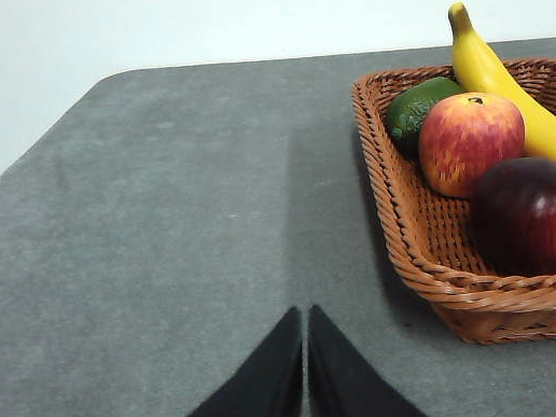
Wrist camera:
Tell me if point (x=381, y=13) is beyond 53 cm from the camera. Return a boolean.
true
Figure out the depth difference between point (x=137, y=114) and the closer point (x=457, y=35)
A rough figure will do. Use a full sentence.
Depth-wise, point (x=137, y=114) exceeds point (x=457, y=35) by 18 cm.
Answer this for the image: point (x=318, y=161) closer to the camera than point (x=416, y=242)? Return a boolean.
false
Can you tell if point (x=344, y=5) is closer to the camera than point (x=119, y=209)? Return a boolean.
false
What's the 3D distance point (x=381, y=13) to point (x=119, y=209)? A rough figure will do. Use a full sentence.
The distance of point (x=381, y=13) from point (x=119, y=209) is about 47 cm.
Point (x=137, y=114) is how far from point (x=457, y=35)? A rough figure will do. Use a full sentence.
Point (x=457, y=35) and point (x=137, y=114) are 36 cm apart.
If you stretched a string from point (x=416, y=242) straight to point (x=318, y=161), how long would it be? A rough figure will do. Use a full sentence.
Taking depth into account, point (x=416, y=242) and point (x=318, y=161) are 21 cm apart.
